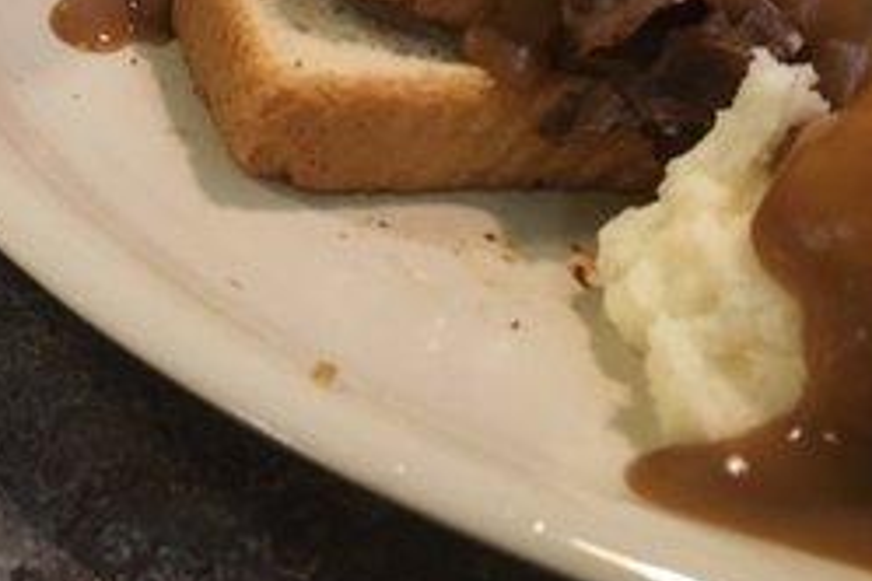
* **proximity winner point column 379, row 82 vs point column 716, row 449:** point column 716, row 449
* **the white bread slice seen at column 376, row 96 depth (from camera) (mm):** 449
* **the mashed potatoes distance to camera (mm):** 396
* **estimated depth of point column 537, row 425 (mm):** 395
* **point column 751, row 425 depth value (mm):** 380
* **est. distance the white bread slice seen at column 376, row 96 to the mashed potatoes seen at column 712, row 271 (mm):** 74
